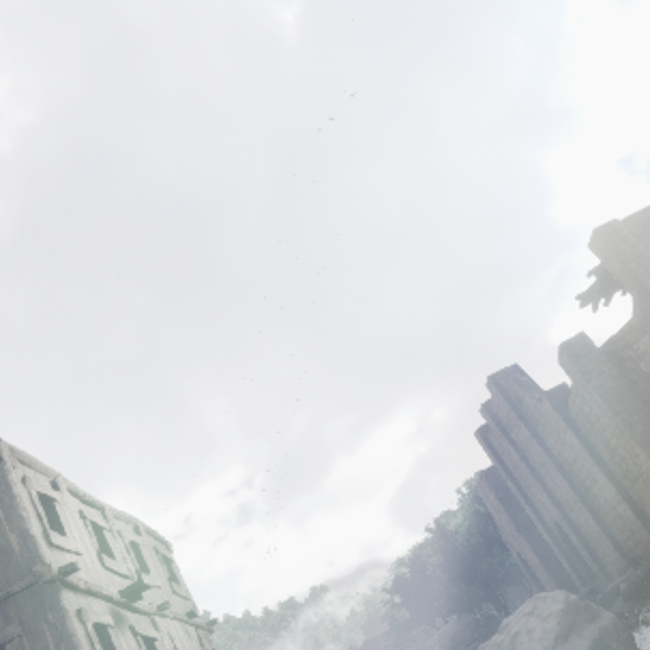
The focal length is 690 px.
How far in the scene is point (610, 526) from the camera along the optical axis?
33384 millimetres

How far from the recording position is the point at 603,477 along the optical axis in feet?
99.6

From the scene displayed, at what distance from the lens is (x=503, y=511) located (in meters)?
50.3

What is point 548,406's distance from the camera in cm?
3255

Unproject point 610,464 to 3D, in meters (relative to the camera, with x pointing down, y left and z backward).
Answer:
(6.35, -12.88, -29.97)

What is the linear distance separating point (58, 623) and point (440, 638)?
70222 mm

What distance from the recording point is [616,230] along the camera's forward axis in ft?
100

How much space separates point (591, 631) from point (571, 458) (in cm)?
1171

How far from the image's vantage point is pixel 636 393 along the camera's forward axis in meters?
26.7

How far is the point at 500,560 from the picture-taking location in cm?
5938

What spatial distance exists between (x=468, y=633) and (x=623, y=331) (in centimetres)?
5308

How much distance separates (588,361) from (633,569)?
412 inches

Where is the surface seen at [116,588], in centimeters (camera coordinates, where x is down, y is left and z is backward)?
(548, 425, -1413)

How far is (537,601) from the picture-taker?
26.2 m

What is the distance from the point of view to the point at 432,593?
75.8 meters

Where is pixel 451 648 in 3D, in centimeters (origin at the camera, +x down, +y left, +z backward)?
(3448, -1353, -7050)

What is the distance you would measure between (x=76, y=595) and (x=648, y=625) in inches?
859

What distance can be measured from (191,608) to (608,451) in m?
19.5
